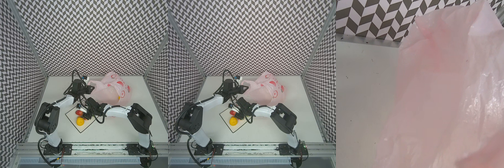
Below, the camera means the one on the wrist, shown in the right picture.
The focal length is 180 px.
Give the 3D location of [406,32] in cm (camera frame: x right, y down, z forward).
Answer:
(-3.0, -11.3, 48.8)

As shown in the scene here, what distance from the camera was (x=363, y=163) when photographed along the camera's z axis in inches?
10.10

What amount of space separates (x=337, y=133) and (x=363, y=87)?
0.320ft

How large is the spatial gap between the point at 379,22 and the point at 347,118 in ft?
0.719

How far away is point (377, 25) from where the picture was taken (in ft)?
1.393

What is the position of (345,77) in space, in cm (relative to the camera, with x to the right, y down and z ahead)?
(-12.5, -0.8, 32.9)

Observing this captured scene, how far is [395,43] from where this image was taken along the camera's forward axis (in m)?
0.485

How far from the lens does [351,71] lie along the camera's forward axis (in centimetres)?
34.3

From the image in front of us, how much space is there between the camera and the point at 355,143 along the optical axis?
26.9 centimetres

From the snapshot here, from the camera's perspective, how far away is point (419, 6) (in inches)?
17.66

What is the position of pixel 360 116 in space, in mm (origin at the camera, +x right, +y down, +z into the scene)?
(-96, 52, 301)

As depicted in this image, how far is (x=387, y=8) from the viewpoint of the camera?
409 mm

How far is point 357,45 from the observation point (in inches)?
15.35

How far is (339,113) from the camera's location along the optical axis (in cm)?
28.5
